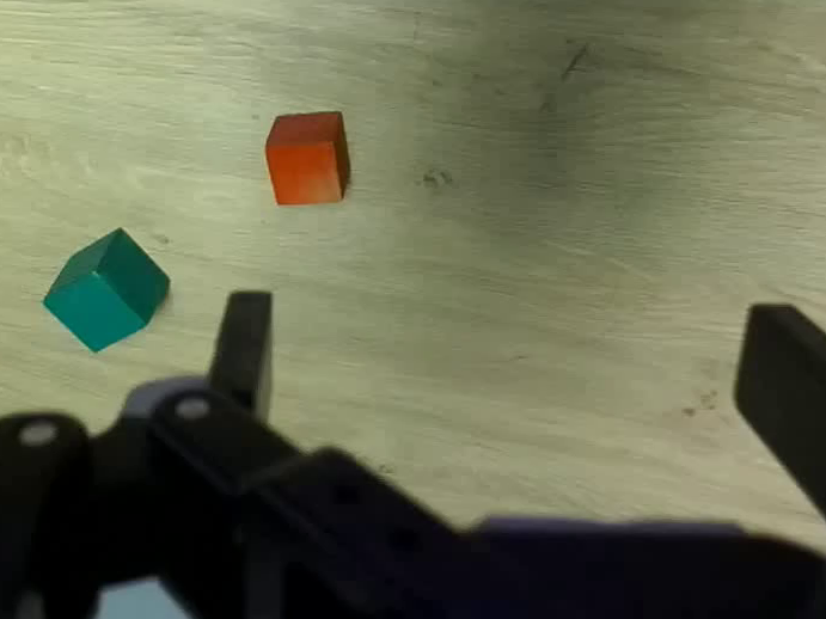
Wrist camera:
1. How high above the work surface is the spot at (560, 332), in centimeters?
roughly 0 cm
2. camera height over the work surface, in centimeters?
roughly 46 cm
